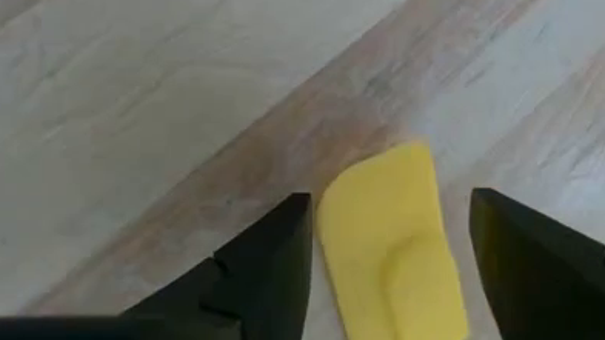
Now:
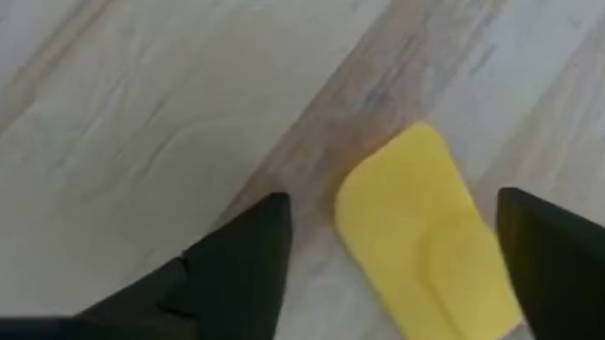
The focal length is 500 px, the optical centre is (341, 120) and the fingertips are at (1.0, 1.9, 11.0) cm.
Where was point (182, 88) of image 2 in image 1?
[192, 30]
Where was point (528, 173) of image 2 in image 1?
[499, 183]
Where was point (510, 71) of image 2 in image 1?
[501, 89]
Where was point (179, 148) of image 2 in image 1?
[176, 87]
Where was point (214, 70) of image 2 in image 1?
[228, 21]
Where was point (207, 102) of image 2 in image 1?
[214, 49]
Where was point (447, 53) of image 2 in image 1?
[450, 58]
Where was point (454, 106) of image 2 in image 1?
[446, 111]
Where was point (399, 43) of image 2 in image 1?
[410, 38]
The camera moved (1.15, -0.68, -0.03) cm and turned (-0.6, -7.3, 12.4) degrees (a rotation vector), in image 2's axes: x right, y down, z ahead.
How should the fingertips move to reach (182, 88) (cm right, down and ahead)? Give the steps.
In image 1: (192, 30)
Lens distortion: small
Corrected for the turn = (192, 30) rotated by (0.6, 7.3, -12.4) degrees = (243, 54)
Shift in x = 243 - 182 = 61 px
Pixels from centre = 243 - 341 = -98 px
Depth = (focal length * move right - pixels from centre * move ahead) / shift = (500 * 1.15 - (-98) * (-0.03)) / 61 = (575 - 2.94) / 61 = 572.06 / 61 = 9.4 cm
Right of the camera = (x - centre x) * depth / focal length = (182 - 341) * 9.4 / 500 = -3.0 cm
Down from the camera = (y - centre y) * depth / focal length = (88 - 120) * 9.4 / 500 = -0.6 cm
Offset = (right, down, depth) - fingertips = (-3.0, -0.6, 9.4) - (1.0, 1.9, 11.0) = (-4.0, -2.5, -1.6) cm
Would closing now pinch that exact spot? no
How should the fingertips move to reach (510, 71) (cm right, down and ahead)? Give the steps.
In image 1: (501, 89)
Lens distortion: small
Corrected for the turn = (501, 89) rotated by (0.6, 7.3, -12.4) degrees = (563, 40)
Shift in x = 563 - 510 = 53 px
Pixels from centre = 563 - 341 = 222 px
Depth = (focal length * move right - pixels from centre * move ahead) / shift = (500 * 1.15 - 222 * (-0.03)) / 53 = (575 - (-6.66)) / 53 = 581.66 / 53 = 11.0 cm
Right of the camera = (x - centre x) * depth / focal length = (510 - 341) * 11.0 / 500 = 3.7 cm
Down from the camera = (y - centre y) * depth / focal length = (71 - 120) * 11.0 / 500 = -1.1 cm
Offset = (right, down, depth) - fingertips = (3.7, -1.1, 11.0) - (1.0, 1.9, 11.0) = (2.7, -3.0, 0.0) cm
Would closing now pinch that exact spot? no
